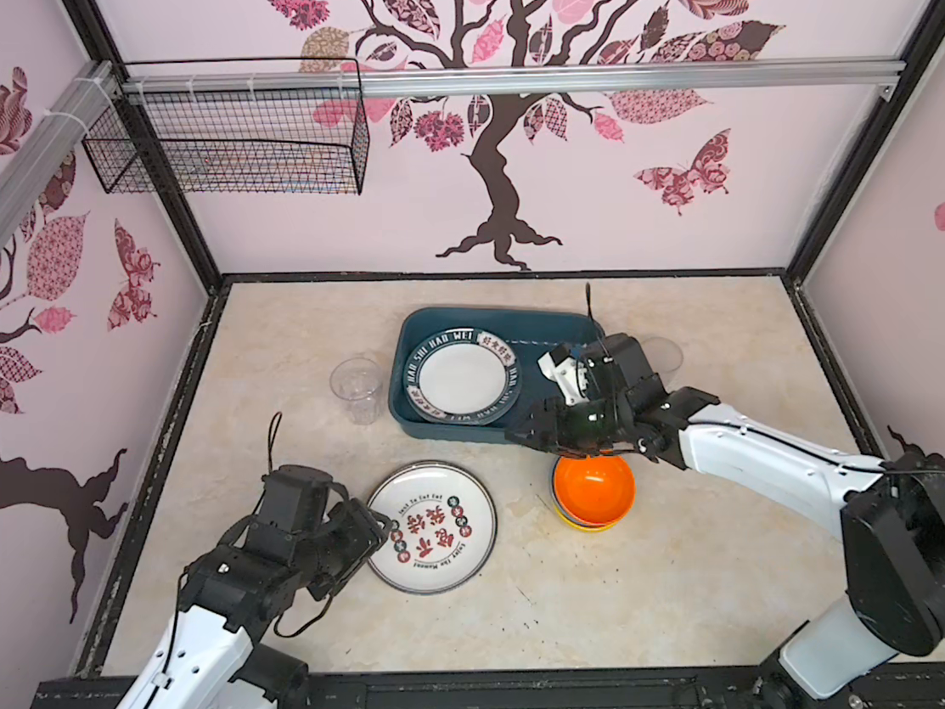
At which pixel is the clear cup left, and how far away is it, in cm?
(357, 379), 104.7 cm
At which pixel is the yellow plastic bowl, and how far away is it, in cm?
(582, 527), 84.9 cm
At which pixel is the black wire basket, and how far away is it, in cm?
(137, 145), 99.6 cm
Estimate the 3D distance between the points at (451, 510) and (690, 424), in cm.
43.4
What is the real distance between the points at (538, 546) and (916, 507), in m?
0.510
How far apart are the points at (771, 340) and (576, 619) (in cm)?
63.5
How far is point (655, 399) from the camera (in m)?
0.704
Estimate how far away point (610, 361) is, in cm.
70.0
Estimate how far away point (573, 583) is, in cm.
86.7
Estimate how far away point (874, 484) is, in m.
0.486
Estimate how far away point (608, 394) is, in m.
0.718
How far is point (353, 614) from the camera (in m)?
0.846
